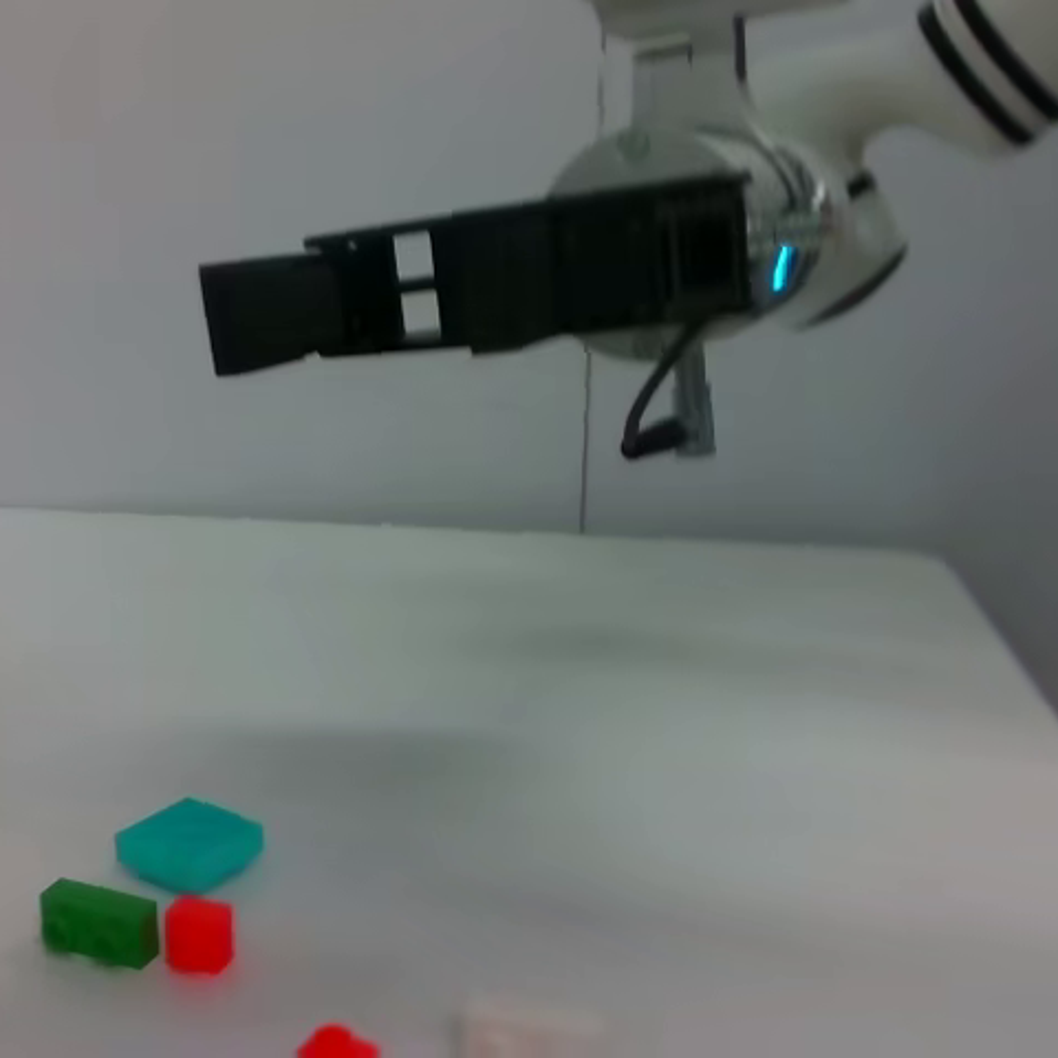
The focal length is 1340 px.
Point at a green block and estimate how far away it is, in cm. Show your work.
Pixel: (100, 924)
Edge pixels: (39, 909), (157, 938)
Size in the image = sqrt((157 - 39)^2 + (938 - 909)^2) = 122 px
Real size: about 3.3 cm
Distance from the camera = focal length * real size / size in the image = 1340 * 3.3 / 122 = 36.2 cm
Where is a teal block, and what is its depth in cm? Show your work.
Pixel: (192, 847)
Edge pixels: (138, 874), (246, 820)
Size in the image = sqrt((246 - 138)^2 + (874 - 820)^2) = 121 px
Real size: about 3.5 cm
Distance from the camera = focal length * real size / size in the image = 1340 * 3.5 / 121 = 38.8 cm
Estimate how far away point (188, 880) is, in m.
0.384
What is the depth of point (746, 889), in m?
0.391
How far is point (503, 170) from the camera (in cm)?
76.4
